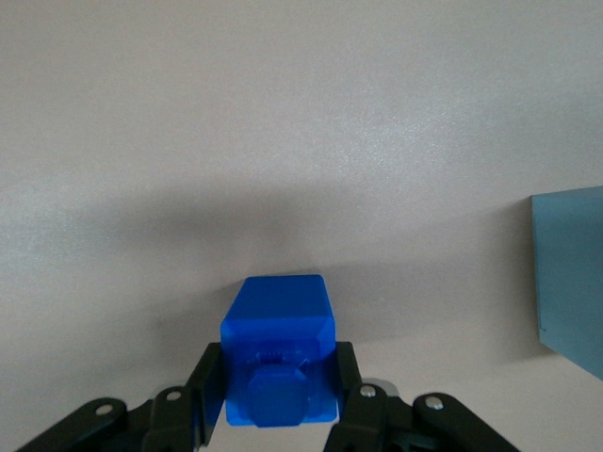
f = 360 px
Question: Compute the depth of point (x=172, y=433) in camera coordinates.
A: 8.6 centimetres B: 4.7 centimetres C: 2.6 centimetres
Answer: A

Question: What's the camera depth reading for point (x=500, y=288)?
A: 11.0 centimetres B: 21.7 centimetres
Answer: B

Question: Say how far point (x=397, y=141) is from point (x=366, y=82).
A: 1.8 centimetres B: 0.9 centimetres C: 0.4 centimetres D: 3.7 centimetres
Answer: D

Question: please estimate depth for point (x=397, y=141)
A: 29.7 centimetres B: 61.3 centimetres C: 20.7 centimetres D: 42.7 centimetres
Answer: C

